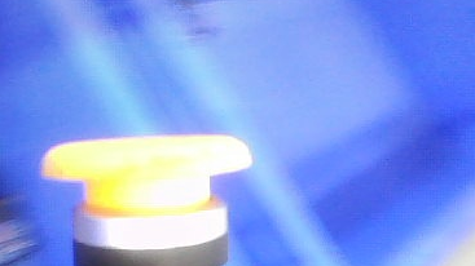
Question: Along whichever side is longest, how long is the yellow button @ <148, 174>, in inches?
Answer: around 1.1 in

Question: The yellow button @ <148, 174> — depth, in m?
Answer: around 0.098 m

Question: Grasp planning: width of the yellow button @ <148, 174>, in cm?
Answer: around 1.2 cm

